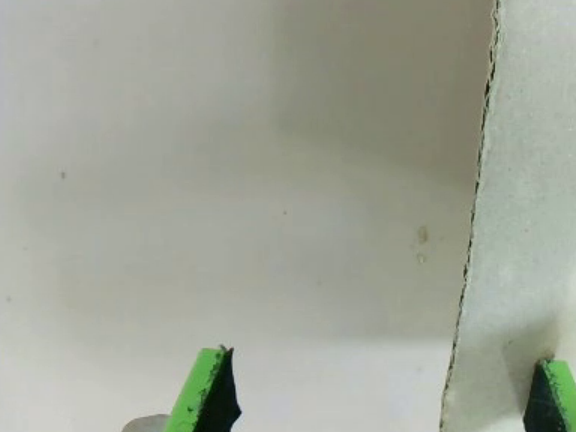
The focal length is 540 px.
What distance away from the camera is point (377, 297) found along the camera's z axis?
295 mm

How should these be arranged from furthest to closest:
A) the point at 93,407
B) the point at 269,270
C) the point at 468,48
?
the point at 93,407 > the point at 269,270 > the point at 468,48

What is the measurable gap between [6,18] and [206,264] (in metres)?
0.171

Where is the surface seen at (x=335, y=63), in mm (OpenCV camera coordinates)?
(21, -71, 245)

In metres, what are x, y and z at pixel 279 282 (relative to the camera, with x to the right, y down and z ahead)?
(-0.005, 0.036, 0.294)

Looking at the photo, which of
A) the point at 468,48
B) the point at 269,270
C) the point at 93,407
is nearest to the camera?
the point at 468,48

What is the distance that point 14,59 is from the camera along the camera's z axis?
0.251m

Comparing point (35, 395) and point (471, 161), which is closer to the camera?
point (471, 161)

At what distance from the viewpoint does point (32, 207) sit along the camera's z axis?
0.933 ft

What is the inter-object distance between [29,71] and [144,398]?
0.702ft

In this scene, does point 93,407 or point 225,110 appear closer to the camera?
point 225,110

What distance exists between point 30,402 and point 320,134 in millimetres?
281

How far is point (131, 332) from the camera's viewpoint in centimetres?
31.5

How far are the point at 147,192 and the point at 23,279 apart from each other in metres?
0.106

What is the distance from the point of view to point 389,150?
0.261 m

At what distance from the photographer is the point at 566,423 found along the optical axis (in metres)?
0.101

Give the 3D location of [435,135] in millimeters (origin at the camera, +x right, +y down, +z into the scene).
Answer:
(71, -40, 256)

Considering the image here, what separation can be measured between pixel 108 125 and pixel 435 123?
0.162 metres

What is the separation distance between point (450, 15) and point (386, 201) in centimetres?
9.8

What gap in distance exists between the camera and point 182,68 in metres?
0.250

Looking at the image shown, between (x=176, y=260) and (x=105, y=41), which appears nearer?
(x=105, y=41)

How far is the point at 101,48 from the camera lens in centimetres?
24.8

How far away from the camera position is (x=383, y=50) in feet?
0.791
